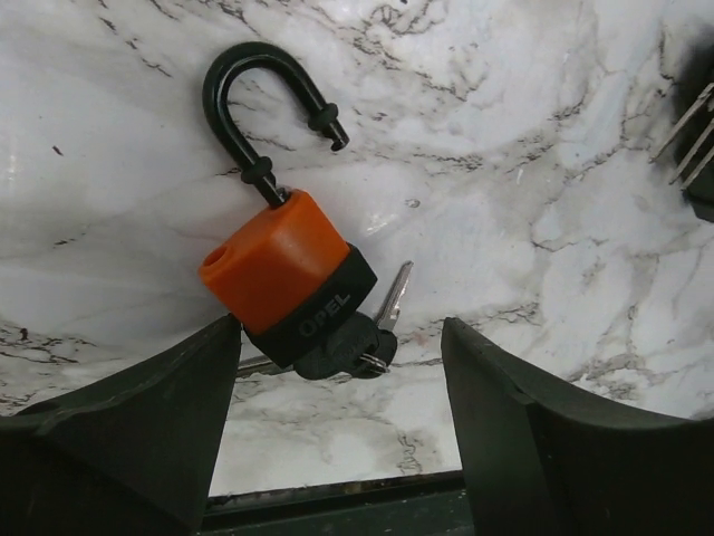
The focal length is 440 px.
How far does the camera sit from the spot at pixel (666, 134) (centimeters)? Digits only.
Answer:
20.7
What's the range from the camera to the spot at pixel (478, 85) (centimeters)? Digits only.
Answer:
15.5
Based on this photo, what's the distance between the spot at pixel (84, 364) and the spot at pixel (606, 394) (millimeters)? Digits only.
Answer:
315
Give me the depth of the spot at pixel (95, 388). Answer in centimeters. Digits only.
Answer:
8.7
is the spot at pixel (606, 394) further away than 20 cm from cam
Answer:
yes
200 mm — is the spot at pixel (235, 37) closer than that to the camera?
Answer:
yes
